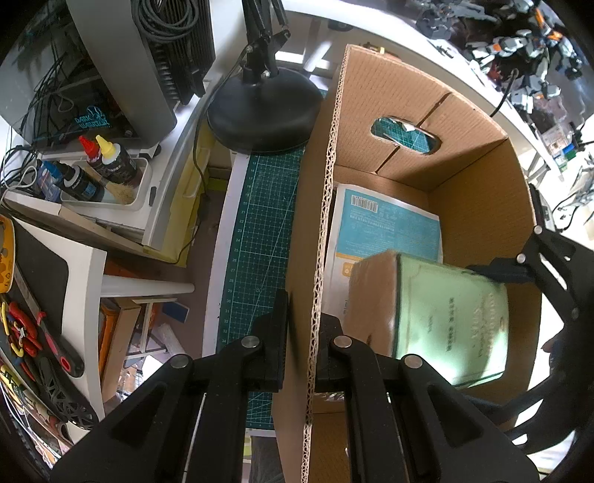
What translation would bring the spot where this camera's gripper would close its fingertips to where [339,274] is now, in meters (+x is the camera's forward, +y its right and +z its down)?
(0.105, 0.047, -0.004)

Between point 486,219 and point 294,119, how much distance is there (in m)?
0.26

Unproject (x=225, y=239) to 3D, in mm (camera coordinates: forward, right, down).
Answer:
(240, -75, -7)

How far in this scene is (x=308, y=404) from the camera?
0.07 m

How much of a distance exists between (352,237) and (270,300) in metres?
0.11

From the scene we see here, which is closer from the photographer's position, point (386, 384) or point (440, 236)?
point (386, 384)

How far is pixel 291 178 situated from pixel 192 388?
247mm

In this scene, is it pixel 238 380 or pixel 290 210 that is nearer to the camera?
pixel 238 380

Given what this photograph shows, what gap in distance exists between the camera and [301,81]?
0.28 metres

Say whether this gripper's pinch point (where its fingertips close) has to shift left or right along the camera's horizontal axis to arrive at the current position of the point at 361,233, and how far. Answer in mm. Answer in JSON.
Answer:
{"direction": "right", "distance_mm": 75}

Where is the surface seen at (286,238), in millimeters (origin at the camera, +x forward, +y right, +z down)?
(253, -10, -8)

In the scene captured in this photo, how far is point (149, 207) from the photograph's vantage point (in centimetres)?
31.4

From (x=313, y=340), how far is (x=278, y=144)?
243 millimetres

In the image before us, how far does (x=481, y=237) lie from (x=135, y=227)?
489 millimetres

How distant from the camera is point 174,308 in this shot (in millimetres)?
906

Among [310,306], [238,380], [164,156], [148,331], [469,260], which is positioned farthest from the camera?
[148,331]

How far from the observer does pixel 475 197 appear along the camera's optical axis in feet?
0.68

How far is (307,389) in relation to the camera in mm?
72

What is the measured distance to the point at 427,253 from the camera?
262mm

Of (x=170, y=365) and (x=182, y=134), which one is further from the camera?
(x=182, y=134)

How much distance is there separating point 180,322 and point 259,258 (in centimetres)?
88.2

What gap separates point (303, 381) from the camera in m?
0.08

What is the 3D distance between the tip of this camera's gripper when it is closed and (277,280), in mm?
112

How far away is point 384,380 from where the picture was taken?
2.62 inches

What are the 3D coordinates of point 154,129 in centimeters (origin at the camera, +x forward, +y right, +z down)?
(26.3, -21.1, -17.5)

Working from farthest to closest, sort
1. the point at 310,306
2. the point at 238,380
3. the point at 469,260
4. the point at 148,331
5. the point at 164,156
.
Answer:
the point at 148,331
the point at 164,156
the point at 469,260
the point at 310,306
the point at 238,380

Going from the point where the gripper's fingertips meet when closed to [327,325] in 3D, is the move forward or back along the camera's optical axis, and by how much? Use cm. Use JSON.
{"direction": "back", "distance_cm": 3.8}
